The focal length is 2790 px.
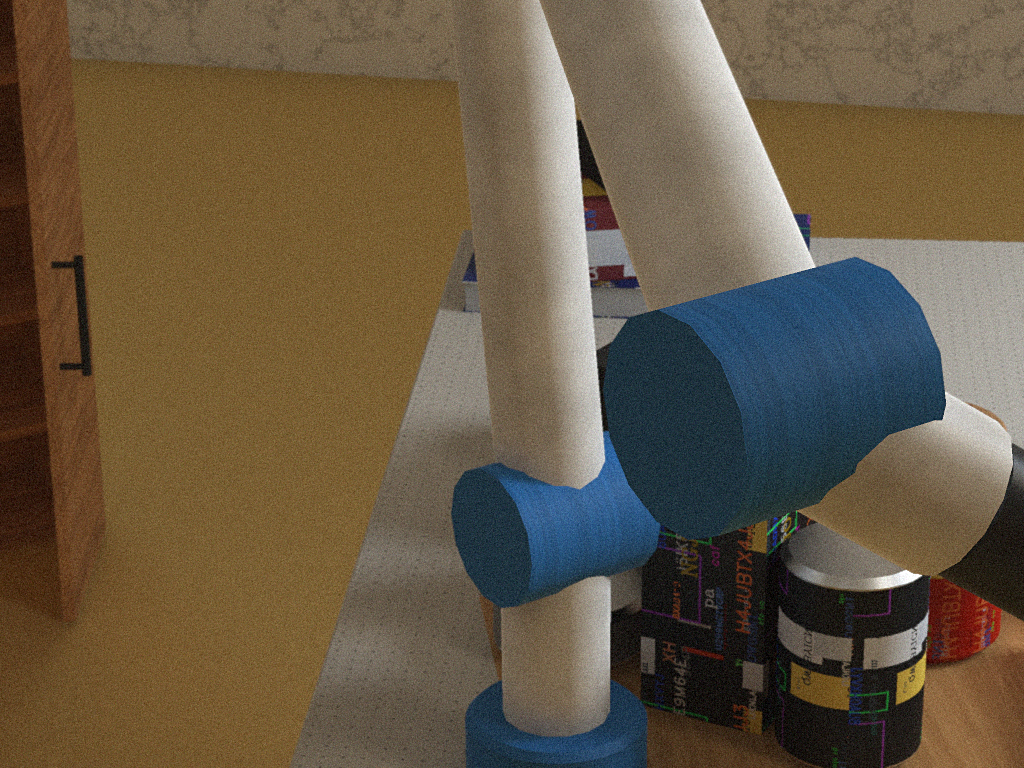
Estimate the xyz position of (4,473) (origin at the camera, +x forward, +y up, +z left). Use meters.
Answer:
(3.582, -0.115, 0.652)

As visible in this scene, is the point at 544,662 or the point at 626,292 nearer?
the point at 544,662

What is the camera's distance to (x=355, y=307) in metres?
4.168

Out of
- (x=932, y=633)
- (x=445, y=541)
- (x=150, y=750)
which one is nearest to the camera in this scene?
(x=932, y=633)

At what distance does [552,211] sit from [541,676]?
0.231 m

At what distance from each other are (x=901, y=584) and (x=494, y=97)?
312 mm

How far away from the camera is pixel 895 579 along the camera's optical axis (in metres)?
1.347

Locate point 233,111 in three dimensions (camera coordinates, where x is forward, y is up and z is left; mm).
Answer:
(5070, 496, 507)

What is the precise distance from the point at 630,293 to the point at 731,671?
0.572 meters

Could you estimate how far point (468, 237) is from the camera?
2112mm

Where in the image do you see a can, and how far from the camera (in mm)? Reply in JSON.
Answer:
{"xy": [848, 654], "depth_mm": 1357}

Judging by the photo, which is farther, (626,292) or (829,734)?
(626,292)

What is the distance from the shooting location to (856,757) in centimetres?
137.9

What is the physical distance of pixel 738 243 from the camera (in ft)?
2.764

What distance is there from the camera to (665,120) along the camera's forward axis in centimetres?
89.5

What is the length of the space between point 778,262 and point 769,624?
1.942 ft

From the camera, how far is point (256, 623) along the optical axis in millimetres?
3247

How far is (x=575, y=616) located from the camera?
1333 millimetres
